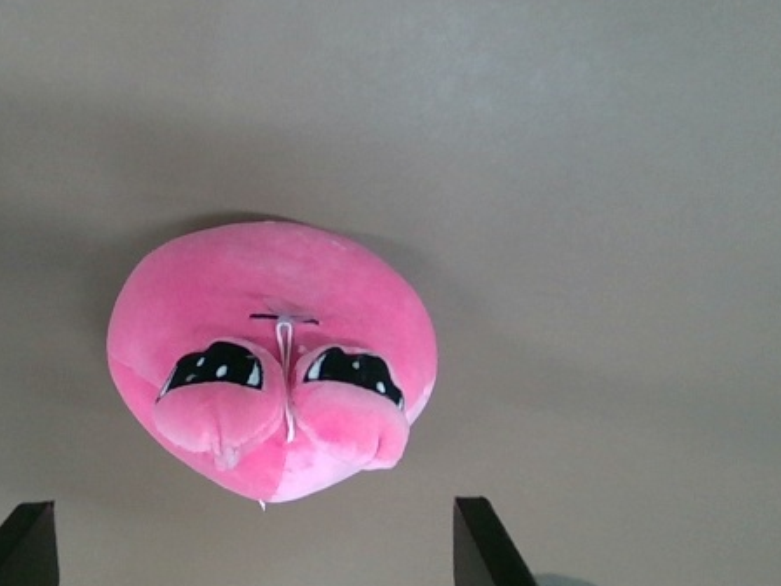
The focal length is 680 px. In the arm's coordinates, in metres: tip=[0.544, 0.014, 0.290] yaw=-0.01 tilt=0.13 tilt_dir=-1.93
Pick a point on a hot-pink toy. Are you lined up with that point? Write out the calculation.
Hot-pink toy: at (271, 349)
Spot straight below the gripper: (290, 304)
Offset right in the image ≈ -0.008 m
Offset up in the image ≈ -0.016 m
Image right, in the arm's axes = (cos(yaw), sin(yaw)) = (cos(-0.01), sin(-0.01)) = (1.000, -0.010)
Image up, in the arm's axes = (-sin(yaw), cos(yaw)) = (0.010, 1.000)
Move = offset right * image right + offset up * image up = -0.008 * (1.000, -0.010) + (-0.016) * (0.010, 1.000) = (-0.008, -0.016) m
New position = tip + move = (0.544, 0.014) + (-0.008, -0.016) = (0.536, -0.002) m
Distance to move = sqrt((-0.008)^2 + (-0.016)^2) = 0.018 m
Lined up (within 0.02 m)? 0.018 < 0.02, so yes
